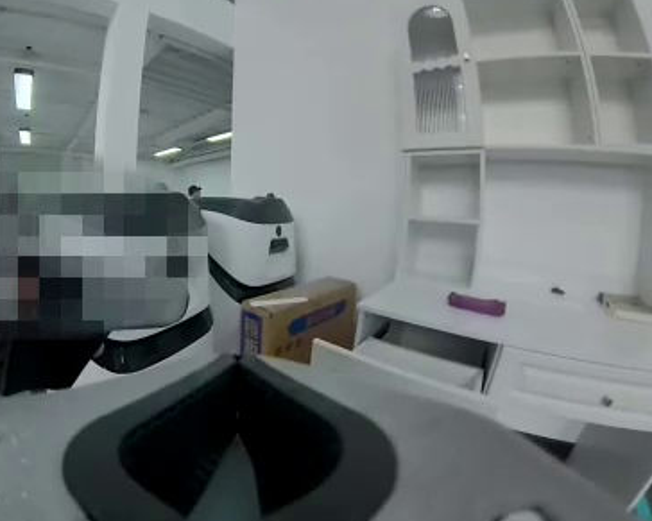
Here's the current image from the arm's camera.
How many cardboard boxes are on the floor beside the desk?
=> Just one
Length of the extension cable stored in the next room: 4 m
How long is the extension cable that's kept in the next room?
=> The extension cable in the next room is 4 m long.
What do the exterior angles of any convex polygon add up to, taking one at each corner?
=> They always add up to 360 degrees.
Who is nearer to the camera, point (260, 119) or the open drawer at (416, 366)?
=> The open drawer at (416, 366).
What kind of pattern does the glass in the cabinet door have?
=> Vertical ribbed lines
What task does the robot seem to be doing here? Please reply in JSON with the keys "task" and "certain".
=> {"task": "possibly putting items from the desk into a drawer, or tidying the desk", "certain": false}
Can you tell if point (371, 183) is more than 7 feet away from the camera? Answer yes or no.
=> No.
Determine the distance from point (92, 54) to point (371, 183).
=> Roughly 9.2 feet.
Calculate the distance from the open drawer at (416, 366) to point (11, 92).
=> Roughly 15.0 feet.
